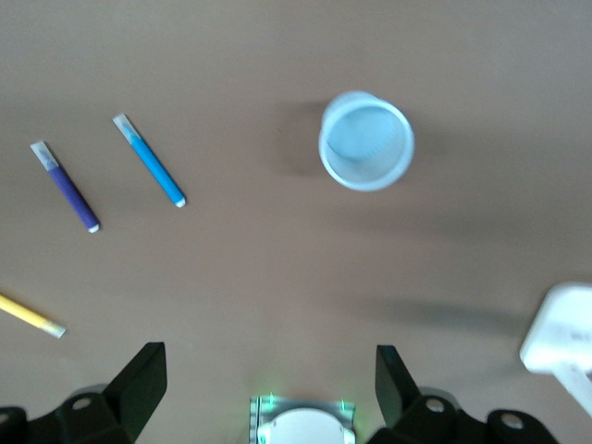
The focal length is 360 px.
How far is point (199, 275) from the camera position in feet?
1.781

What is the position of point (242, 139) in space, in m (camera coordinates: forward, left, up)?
(0.450, 0.070, 0.106)

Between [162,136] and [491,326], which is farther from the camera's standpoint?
[491,326]

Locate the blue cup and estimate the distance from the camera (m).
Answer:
(367,142), 0.440 m

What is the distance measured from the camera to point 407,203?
48.2 centimetres

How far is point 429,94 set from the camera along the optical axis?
0.420 metres

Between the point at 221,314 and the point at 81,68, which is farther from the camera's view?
the point at 221,314

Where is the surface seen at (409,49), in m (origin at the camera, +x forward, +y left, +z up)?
(0.399, -0.125, 0.196)

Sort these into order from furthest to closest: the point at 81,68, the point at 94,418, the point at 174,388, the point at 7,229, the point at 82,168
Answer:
1. the point at 174,388
2. the point at 7,229
3. the point at 82,168
4. the point at 81,68
5. the point at 94,418

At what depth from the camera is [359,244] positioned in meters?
0.511

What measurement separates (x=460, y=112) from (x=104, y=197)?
0.477m

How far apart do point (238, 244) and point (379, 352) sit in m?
0.399

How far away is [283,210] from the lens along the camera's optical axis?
0.491m

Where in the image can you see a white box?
(560, 342)

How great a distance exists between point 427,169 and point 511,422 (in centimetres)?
40.1

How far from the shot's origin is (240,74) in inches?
16.40

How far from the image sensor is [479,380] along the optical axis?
625 millimetres

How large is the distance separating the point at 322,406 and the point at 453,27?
63.9 cm

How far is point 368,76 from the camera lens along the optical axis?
413 mm
